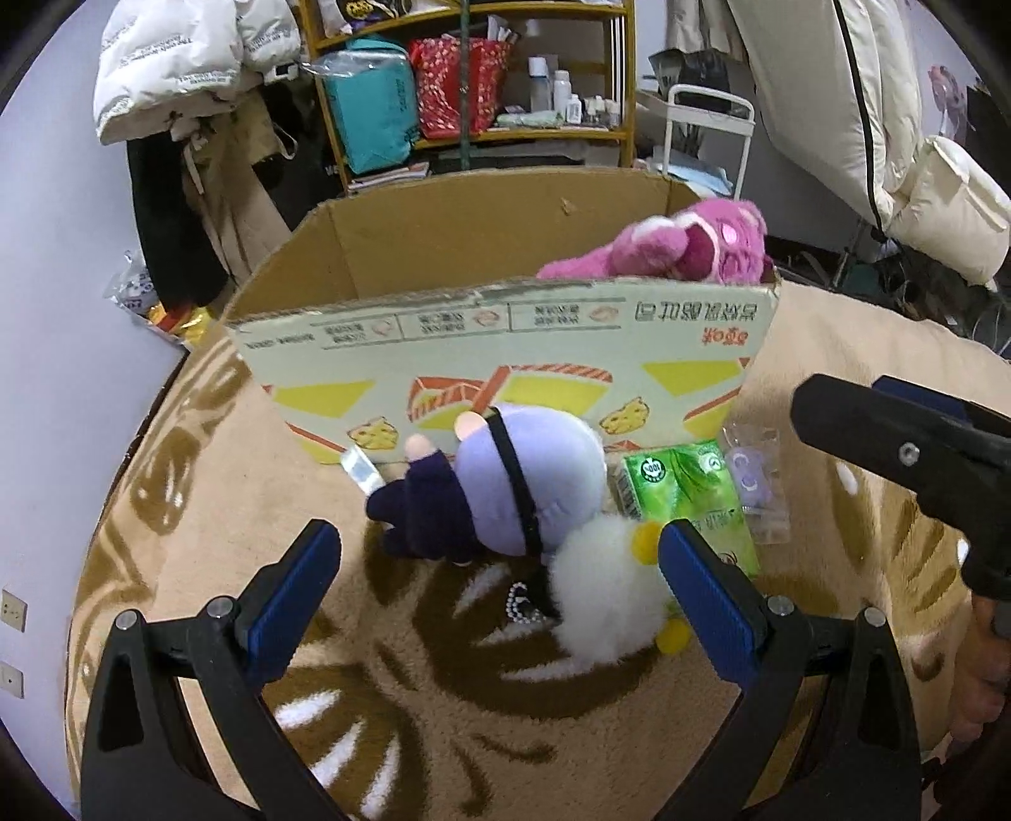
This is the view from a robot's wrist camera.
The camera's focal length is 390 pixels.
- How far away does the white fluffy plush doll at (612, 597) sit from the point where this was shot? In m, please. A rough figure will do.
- 0.13 meters
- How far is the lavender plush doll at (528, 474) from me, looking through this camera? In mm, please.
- 147 millimeters
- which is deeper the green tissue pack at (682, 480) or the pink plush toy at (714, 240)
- the green tissue pack
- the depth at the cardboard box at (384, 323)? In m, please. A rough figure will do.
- 0.14 meters
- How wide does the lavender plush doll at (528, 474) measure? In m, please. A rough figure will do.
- 0.06 meters
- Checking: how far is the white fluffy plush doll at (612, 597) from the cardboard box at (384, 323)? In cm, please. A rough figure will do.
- 13 centimeters
